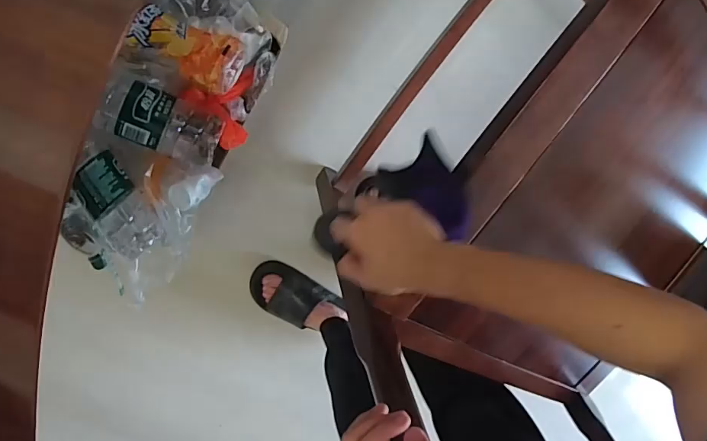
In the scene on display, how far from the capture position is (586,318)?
313 millimetres

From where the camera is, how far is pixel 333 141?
90.2 cm

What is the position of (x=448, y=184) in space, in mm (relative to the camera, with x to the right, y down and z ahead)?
(98, -38, 484)

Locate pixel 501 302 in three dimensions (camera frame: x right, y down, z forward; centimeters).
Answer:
(12.1, 6.7, 36.7)

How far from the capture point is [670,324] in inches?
11.09

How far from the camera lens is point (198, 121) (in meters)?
0.49

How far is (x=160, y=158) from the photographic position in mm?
492

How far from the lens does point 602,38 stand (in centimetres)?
43.3

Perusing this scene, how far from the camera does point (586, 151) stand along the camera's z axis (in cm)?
51.1

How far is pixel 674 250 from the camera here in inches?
24.59

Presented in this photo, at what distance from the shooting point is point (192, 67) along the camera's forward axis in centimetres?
45.2

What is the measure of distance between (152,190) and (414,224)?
292 mm

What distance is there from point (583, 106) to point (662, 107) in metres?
0.14

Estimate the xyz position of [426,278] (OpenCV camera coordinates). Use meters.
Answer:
(0.067, 0.054, 0.429)
